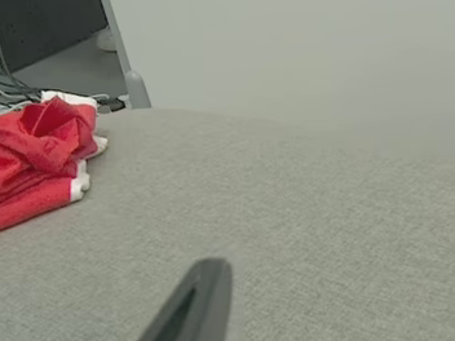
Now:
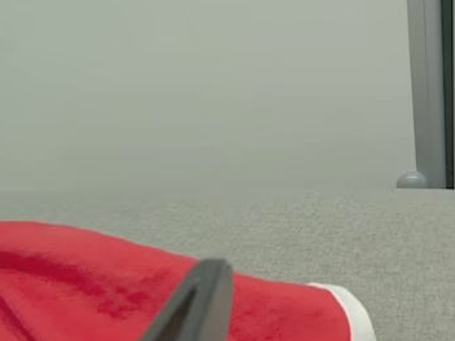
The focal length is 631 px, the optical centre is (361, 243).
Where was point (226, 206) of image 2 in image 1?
out of view
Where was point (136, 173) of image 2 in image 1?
[425, 121]
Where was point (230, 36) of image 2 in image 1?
out of view
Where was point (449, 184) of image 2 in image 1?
out of view
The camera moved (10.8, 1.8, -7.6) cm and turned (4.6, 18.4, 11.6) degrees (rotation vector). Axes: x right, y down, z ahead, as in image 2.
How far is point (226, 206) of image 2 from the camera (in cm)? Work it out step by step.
In image 1: out of view, so can't triangulate
Estimated depth ≈ 47.4 cm
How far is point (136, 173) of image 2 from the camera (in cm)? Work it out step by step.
In image 1: (425, 121)
Lens distortion: small
Corrected for the turn = (425, 121) rotated by (-4.6, -18.4, -11.6) degrees = (200, 181)
Shift in x = 200 - 136 = 64 px
Pixels from centre = 200 - 361 = -161 px
Depth = (focal length × move right - pixels from centre × move ahead) / shift = (631 × 10.8 - (-161) × (-7.6)) / 64 = (6814.8 - 1223.6) / 64 = 5591.2 / 64 = 87.4 cm
